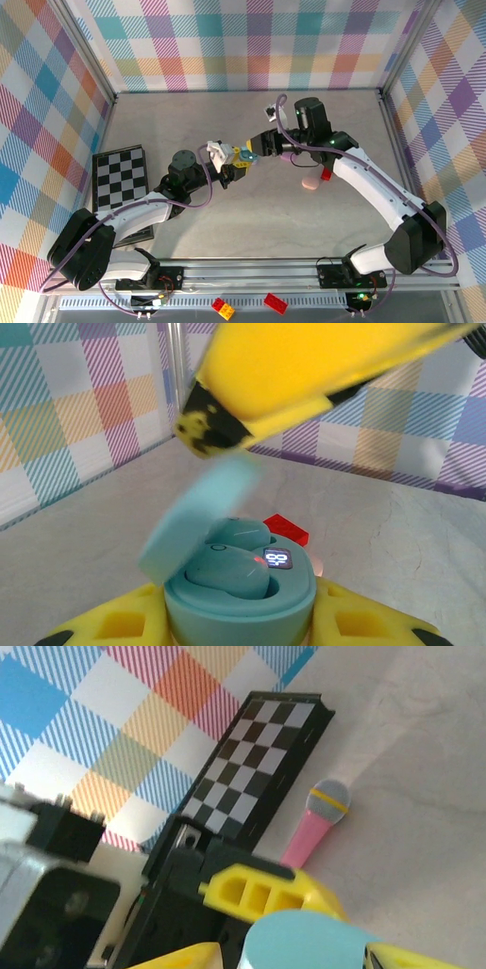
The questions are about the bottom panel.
(1) Compute the lateral displacement of the pink toy microphone located at 314,826 from the center of the fingertips.
Solution: 3.1cm right
(2) How far does the hand need to go straight ahead to be even with the pink toy microphone located at 314,826?
Solution: roughly 32.6cm
